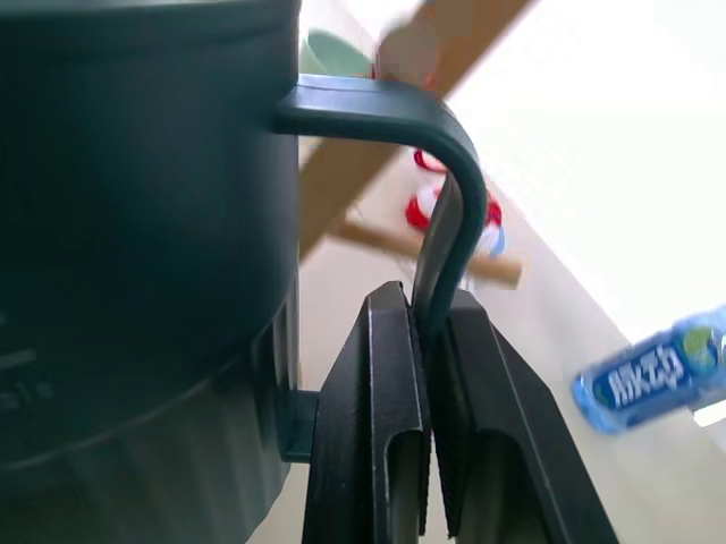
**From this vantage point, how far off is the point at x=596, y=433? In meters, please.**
It's roughly 0.434 m from the lens.

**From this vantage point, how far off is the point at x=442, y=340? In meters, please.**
It's roughly 0.072 m from the lens.

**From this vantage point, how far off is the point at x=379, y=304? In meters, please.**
It's roughly 0.081 m from the lens.

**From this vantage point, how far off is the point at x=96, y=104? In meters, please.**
It's roughly 0.054 m from the lens.

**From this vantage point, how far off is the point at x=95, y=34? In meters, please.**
It's roughly 0.050 m from the lens.

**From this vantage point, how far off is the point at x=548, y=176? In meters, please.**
It's roughly 0.603 m from the lens.

